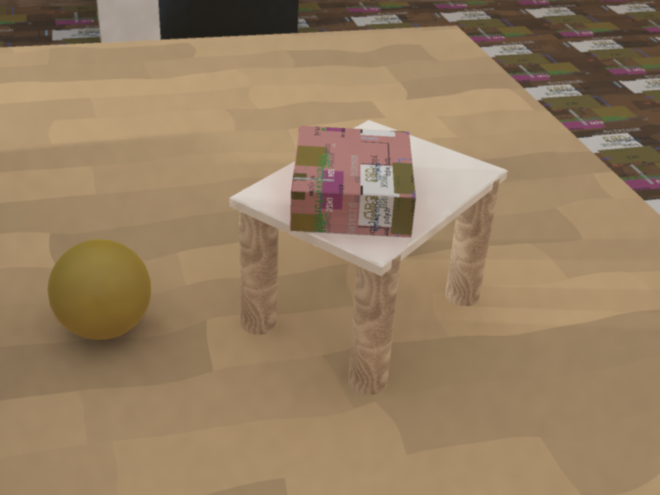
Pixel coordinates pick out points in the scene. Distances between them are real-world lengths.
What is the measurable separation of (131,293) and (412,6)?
269.4 centimetres

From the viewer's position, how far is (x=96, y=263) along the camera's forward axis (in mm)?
564

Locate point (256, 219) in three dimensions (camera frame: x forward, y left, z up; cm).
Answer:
(56.1, 4.7, 1.7)

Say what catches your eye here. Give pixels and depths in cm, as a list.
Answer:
- box (353, 182): 52.5 cm

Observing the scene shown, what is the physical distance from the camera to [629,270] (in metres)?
0.700

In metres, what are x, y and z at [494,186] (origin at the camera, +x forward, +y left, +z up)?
(0.598, -0.111, 0.041)

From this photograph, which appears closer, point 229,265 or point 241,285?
point 241,285

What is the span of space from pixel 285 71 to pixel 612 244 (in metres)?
0.438

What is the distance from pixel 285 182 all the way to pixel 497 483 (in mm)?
228

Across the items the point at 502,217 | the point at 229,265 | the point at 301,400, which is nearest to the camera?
the point at 301,400

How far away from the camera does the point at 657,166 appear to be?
2166mm

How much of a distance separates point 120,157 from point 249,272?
0.941 feet

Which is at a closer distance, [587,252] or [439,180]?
[439,180]

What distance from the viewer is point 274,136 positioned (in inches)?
34.06

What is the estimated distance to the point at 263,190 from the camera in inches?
22.38

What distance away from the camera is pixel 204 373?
0.577 metres

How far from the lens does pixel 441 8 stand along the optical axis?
307.9 cm

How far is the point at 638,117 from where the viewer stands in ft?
7.871
